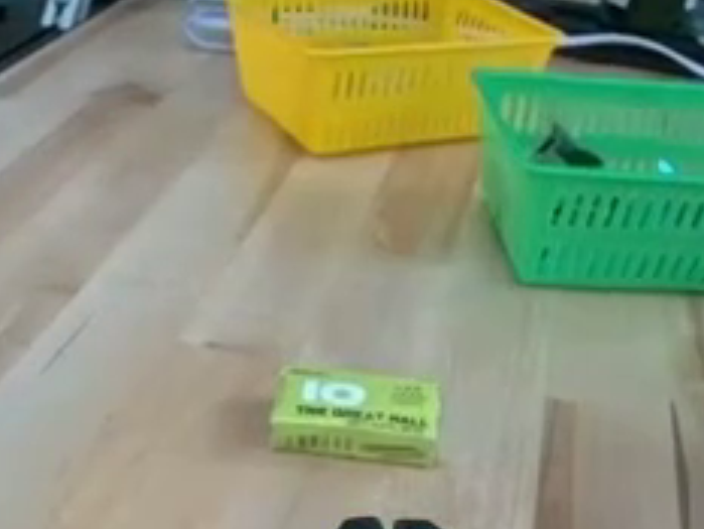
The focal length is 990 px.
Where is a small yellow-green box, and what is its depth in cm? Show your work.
Pixel: (364, 415)
Edge pixels: (273, 407), (435, 423)
Size in the image = √((435 − 273)² + (423 − 407)²) = 163 px
Physical size ≈ 5.1 cm
Distance from the camera = focal length × physical size ÷ size in the image = 990 × 5.1 ÷ 163 = 31.0 cm
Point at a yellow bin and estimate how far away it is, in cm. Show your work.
Pixel: (330, 89)
Edge pixels: (241, 72), (549, 56)
Size in the image = √((549 − 241)² + (72 − 56)²) = 308 px
Physical size ≈ 16.2 cm
Distance from the camera = focal length × physical size ÷ size in the image = 990 × 16.2 ÷ 308 = 52.1 cm
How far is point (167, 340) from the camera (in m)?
0.355
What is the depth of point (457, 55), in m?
0.496
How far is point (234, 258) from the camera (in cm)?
40.6
